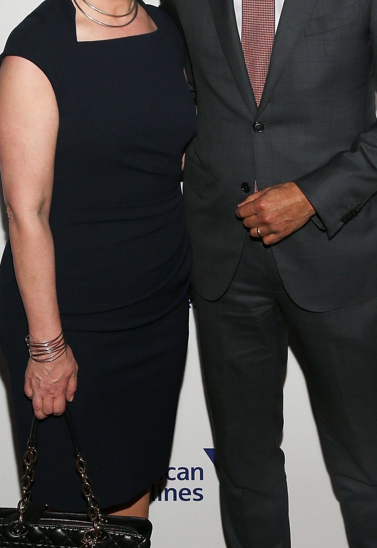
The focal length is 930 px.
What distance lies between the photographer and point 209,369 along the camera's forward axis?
7.83 ft

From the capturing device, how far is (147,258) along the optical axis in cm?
215

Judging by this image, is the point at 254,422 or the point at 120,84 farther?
the point at 254,422

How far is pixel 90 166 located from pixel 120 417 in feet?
2.01

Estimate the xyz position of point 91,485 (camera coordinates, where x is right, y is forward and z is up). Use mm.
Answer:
(-220, 2159, -482)

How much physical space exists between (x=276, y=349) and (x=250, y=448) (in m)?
0.27

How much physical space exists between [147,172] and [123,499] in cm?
79

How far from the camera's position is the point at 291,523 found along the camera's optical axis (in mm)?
3060

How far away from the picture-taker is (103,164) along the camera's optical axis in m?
2.04

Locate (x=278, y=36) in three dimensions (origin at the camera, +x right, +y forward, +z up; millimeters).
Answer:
(201, 2059, 532)

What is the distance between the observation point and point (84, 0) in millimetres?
2088

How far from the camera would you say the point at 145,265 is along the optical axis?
7.03ft

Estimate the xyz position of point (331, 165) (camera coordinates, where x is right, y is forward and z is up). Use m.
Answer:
(0.32, 2.09, 0.25)

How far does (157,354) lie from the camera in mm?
2253

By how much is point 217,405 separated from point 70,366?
0.46m

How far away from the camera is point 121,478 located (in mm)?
2259

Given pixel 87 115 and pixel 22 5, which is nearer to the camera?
pixel 87 115

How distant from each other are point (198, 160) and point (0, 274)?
0.54m

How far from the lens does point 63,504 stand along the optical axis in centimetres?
221

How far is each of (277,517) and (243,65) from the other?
1.18 metres

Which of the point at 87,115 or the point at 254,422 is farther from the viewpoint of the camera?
the point at 254,422
